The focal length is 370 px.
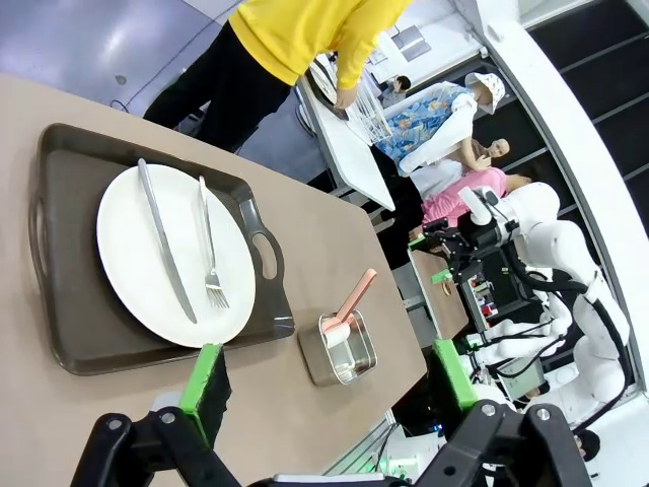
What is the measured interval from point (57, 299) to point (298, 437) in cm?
39.0

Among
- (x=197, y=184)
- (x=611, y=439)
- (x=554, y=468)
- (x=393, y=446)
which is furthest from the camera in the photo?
(x=611, y=439)

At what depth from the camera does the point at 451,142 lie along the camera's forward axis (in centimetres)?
186.4

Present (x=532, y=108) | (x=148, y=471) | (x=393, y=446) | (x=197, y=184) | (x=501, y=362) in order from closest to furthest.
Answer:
(x=148, y=471) < (x=197, y=184) < (x=393, y=446) < (x=501, y=362) < (x=532, y=108)

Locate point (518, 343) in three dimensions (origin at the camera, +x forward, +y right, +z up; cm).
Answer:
(179.5, 107.9, -52.1)

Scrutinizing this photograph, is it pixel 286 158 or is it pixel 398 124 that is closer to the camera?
pixel 398 124

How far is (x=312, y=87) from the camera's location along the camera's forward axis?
1.438 metres

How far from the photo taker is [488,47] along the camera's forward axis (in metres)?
3.255

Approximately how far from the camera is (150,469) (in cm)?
8.9

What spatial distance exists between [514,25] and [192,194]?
4179 millimetres

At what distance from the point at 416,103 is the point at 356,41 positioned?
1198 millimetres

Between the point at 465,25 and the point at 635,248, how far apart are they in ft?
9.516

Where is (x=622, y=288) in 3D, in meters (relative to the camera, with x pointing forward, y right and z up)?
(2.720, 2.895, -0.382)

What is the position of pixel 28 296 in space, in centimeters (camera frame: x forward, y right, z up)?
(27.1, -28.3, -4.6)

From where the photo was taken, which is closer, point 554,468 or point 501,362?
point 554,468

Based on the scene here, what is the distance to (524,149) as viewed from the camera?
3289 millimetres

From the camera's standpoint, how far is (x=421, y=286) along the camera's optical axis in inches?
82.87

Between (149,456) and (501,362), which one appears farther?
(501,362)

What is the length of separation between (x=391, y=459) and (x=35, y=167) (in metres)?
1.071

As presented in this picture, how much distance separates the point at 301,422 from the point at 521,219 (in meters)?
0.563

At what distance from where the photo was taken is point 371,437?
947 mm

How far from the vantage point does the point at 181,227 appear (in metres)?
0.479

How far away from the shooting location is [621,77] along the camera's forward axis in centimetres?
259.1
